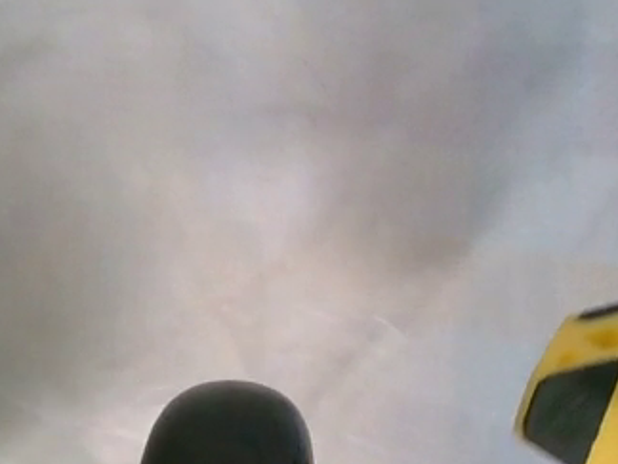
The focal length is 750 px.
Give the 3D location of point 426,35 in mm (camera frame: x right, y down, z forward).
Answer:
(31, -53, 215)

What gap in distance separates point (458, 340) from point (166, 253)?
16.4cm

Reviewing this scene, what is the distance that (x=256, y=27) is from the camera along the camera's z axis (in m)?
0.15

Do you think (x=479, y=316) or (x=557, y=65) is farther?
(x=557, y=65)

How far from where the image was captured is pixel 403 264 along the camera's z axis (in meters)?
0.23

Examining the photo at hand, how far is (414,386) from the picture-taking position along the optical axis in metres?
0.25

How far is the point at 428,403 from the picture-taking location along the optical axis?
259 mm

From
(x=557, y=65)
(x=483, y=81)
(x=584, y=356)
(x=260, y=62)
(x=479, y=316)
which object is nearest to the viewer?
(x=260, y=62)

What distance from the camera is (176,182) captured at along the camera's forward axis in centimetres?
13.6

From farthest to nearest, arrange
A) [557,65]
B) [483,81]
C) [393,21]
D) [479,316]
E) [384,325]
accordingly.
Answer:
1. [557,65]
2. [479,316]
3. [483,81]
4. [384,325]
5. [393,21]

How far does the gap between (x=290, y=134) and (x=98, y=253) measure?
59 mm

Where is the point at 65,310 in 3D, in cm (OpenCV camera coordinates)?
(-3.9, 1.3, 11.7)

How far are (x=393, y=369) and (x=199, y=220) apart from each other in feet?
0.36

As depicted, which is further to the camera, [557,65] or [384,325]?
[557,65]

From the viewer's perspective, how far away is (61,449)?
0.12 metres

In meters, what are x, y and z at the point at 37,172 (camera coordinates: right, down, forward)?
(-0.041, -0.009, 0.109)

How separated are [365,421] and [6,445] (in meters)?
0.13

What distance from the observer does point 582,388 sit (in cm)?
17.1

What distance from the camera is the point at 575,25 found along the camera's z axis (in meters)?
0.34

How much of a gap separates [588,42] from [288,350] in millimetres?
247

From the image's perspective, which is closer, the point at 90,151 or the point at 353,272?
the point at 90,151

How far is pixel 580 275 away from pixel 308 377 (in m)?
0.28

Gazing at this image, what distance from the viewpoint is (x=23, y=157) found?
0.11 m
